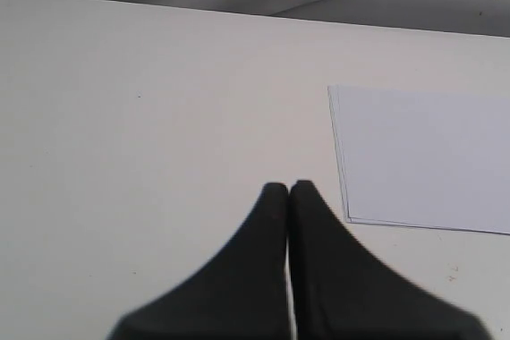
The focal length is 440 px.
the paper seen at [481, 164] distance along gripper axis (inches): 10.9
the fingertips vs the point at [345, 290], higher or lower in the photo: higher
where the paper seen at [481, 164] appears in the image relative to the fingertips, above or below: above
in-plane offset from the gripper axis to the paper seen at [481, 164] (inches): right by 7.3 / down by 4.8
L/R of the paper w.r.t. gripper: right
